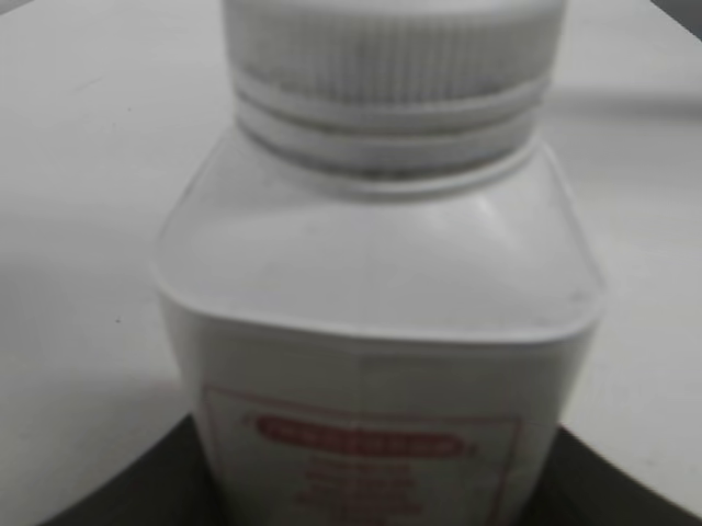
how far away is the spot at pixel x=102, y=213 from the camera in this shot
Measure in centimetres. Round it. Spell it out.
Twenty-three centimetres
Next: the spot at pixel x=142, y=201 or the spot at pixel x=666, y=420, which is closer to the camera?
The spot at pixel x=666, y=420
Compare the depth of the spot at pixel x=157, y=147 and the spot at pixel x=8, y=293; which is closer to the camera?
The spot at pixel x=8, y=293
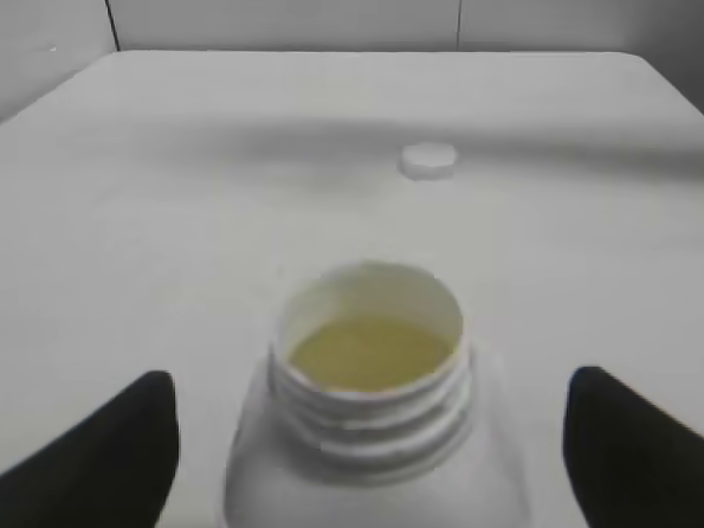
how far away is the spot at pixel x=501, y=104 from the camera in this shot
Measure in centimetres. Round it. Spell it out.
Forty-eight centimetres
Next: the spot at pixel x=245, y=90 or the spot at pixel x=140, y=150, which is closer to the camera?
The spot at pixel x=140, y=150
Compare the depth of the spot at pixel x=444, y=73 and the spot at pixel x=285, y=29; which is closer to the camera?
The spot at pixel x=444, y=73
